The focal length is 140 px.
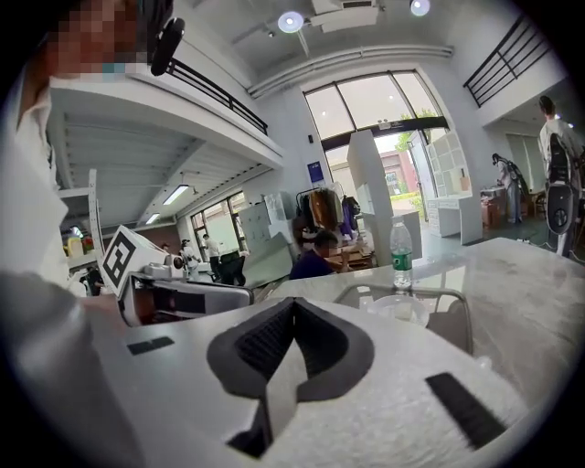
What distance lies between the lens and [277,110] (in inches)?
122.36

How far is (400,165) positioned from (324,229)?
9.174 ft

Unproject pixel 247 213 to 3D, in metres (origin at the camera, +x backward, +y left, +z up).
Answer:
(-3.397, 1.232, 0.395)

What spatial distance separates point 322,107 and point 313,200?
2732 mm

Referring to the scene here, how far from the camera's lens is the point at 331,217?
2791 millimetres

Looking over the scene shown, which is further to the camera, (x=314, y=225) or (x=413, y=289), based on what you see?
(x=314, y=225)

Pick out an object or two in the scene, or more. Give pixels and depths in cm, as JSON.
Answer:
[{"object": "plate", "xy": [397, 310], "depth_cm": 28.7}]

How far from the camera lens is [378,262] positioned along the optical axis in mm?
1828

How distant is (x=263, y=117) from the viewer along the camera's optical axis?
10.689ft

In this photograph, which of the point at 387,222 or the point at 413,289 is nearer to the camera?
the point at 413,289

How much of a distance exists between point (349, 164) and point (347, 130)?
1.44m

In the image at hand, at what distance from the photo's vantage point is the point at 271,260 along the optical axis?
118.28 inches

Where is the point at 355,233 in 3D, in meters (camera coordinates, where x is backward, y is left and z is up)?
(-2.751, -1.245, -0.098)

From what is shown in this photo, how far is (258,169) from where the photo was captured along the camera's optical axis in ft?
11.44

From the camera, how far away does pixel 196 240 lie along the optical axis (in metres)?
4.84

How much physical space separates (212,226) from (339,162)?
471.6 centimetres

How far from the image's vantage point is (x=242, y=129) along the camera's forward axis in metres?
1.89

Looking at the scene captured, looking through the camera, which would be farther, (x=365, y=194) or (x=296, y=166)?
(x=296, y=166)
